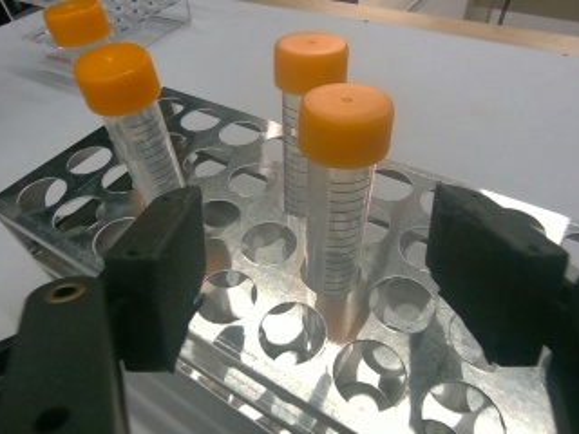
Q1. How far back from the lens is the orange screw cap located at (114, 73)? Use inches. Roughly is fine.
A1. 4 in

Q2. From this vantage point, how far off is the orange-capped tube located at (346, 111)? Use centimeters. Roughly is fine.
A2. 8 cm

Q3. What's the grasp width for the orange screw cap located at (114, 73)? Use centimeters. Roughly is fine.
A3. 2 cm

